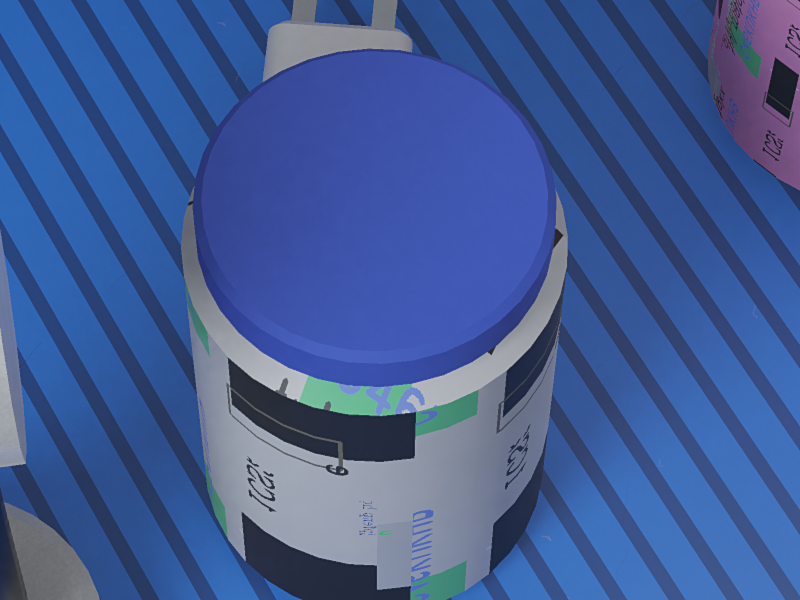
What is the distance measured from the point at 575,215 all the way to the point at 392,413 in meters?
0.175

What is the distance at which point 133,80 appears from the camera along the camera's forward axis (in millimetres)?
850

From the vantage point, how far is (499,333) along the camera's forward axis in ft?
2.185

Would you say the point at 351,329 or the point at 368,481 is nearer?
the point at 351,329

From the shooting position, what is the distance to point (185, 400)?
0.803m

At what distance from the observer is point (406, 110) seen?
2.241ft

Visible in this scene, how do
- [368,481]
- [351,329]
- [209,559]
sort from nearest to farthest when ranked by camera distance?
[351,329] < [368,481] < [209,559]

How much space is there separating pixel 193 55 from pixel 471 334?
8.74 inches

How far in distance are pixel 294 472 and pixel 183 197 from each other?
0.148m

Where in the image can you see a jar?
(374, 324)

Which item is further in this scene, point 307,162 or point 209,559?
point 209,559

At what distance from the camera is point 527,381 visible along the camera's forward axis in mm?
693

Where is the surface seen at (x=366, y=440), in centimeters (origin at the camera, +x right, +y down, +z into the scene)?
(-0.7, 3.1, 68.1)

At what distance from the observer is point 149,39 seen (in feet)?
2.810

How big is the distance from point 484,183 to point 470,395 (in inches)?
1.83

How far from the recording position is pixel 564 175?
0.837m

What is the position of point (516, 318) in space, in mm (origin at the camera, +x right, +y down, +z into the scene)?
(25, 4, 669)

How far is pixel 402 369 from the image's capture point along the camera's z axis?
2.162ft
